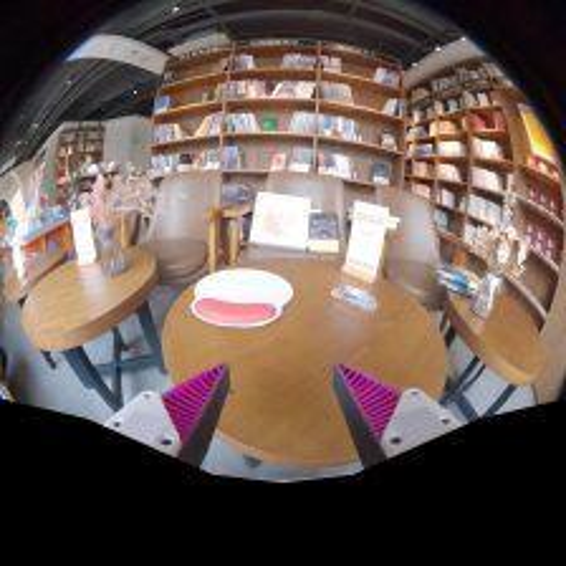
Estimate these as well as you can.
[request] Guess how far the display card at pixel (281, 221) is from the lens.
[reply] About 45.1 inches.
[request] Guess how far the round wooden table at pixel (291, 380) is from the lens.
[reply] About 12.1 inches.
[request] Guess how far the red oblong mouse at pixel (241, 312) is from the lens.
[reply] About 16.6 inches.
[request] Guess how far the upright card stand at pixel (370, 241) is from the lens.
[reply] About 23.3 inches.
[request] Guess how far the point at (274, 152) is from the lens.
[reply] About 79.0 inches.
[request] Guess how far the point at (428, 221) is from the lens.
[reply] About 45.5 inches.
